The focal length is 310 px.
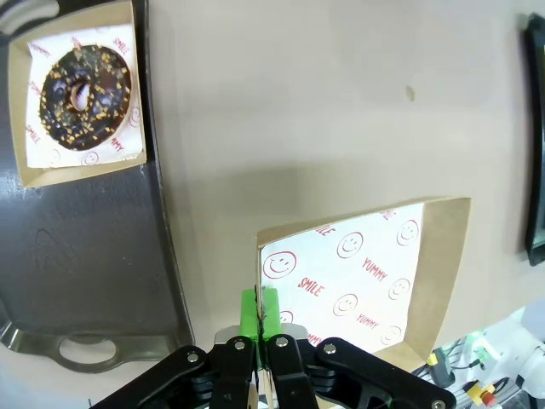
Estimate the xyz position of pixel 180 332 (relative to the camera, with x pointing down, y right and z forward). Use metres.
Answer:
(0.135, -0.099, 0.307)

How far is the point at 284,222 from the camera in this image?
0.299 meters

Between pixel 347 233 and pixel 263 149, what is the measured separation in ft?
0.489

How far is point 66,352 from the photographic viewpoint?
289mm

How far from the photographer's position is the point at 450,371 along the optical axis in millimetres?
571

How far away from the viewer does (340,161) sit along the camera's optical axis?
11.50 inches

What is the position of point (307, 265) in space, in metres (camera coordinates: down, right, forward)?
(0.029, 0.018, 0.153)

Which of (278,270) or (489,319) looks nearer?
(278,270)

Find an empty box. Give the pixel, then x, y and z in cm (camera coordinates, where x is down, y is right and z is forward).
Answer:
(358, 282), at (4.1, 4.8, 16.3)

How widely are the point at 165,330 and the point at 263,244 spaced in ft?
0.775

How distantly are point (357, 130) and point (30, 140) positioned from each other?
12.42 inches

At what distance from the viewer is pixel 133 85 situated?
21.6 cm

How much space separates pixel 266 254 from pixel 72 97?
0.683ft

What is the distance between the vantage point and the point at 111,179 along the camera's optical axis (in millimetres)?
261

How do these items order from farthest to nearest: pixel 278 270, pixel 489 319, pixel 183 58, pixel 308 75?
1. pixel 489 319
2. pixel 308 75
3. pixel 183 58
4. pixel 278 270

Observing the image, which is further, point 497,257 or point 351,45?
point 497,257

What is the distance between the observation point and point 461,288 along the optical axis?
361 mm

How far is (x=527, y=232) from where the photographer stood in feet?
1.178
